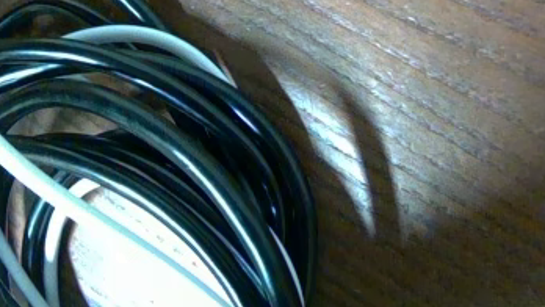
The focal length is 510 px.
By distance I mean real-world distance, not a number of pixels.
Question: need distance the point at (451, 49) to the point at (326, 39)
Answer: 0.8 in

Question: Camera distance of the point at (451, 49)?
Answer: 3.2 in

Question: Depth reading at the point at (437, 130)?
Answer: 3.3 in

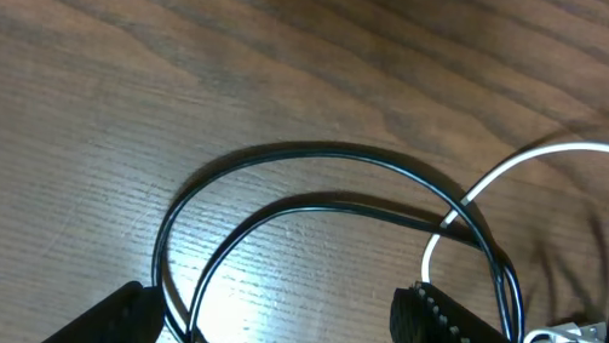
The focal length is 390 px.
Question: need distance the point at (389, 146) to the point at (92, 115)
Answer: 5.0 in

Question: Camera distance of the point at (389, 146)?
Answer: 6.8 in

Question: Depth reading at the point at (78, 173)?
Answer: 6.4 in

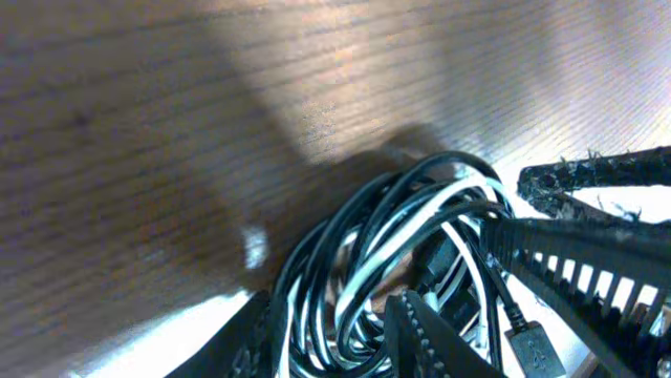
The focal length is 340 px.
Question: need distance the point at (540, 221) to the USB plug at (535, 344)
Answer: 2.0 in

Question: Camera distance of the USB plug at (535, 344)?
Answer: 4.9 in

Question: Depth reading at the point at (540, 221)?
Answer: 4.3 in

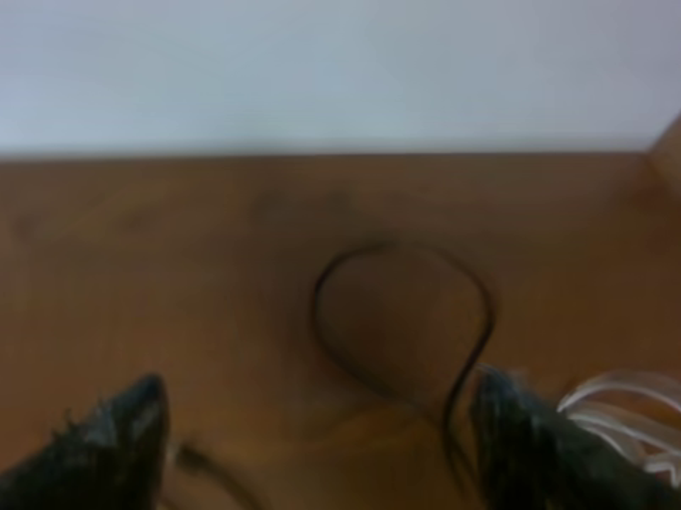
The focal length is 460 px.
Question: need distance the point at (569, 302) to the point at (436, 50)
Answer: 11.5 in

Question: Camera distance of the point at (583, 189)?
Answer: 23.0 in

Question: Depth reading at the point at (371, 387)?
Answer: 15.8 in

